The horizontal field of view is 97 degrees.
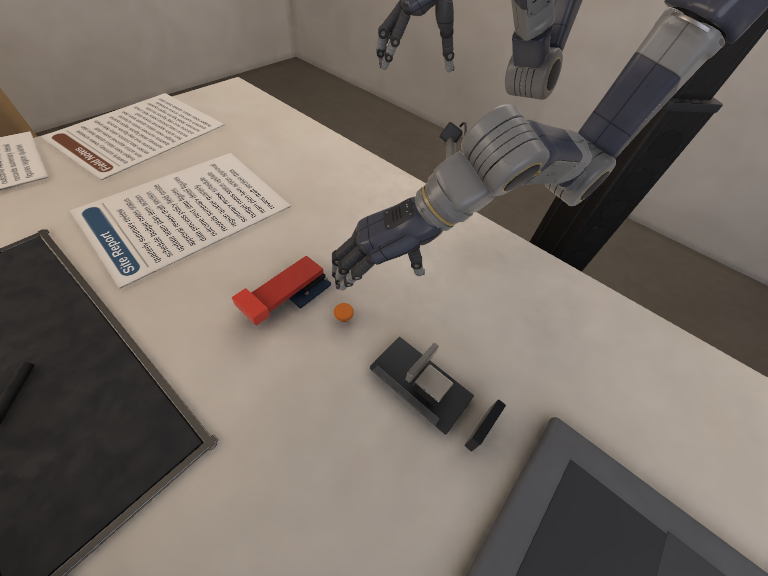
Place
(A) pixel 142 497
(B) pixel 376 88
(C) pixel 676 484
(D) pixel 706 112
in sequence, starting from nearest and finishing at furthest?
(A) pixel 142 497
(C) pixel 676 484
(D) pixel 706 112
(B) pixel 376 88

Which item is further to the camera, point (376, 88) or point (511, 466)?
point (376, 88)

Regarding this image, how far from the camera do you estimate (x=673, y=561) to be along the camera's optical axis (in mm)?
432

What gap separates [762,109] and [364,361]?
214.3 centimetres

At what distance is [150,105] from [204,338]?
0.875 m

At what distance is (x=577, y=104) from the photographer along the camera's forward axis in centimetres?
195.4

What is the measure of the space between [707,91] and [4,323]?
52.36 inches

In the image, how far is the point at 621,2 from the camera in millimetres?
1606

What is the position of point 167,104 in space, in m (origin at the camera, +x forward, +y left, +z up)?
(1.047, 0.664, 0.563)

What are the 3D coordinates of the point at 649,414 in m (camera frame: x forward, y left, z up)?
(0.572, -0.445, -0.212)

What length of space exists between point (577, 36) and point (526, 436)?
84.08 inches

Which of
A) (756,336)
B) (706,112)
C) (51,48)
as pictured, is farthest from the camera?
(51,48)

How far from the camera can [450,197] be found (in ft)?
1.199

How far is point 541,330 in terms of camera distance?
658mm

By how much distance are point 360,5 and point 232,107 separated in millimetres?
2073

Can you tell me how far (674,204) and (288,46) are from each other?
3.259 m

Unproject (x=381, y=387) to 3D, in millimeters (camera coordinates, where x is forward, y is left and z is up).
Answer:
(564, 4, -164)

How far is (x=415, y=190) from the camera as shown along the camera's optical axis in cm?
89.2

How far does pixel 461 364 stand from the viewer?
0.601 m

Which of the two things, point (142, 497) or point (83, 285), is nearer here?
point (142, 497)

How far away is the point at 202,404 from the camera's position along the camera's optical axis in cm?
52.5

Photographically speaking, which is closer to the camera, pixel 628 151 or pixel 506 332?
pixel 506 332

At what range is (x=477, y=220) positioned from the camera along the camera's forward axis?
0.839 metres
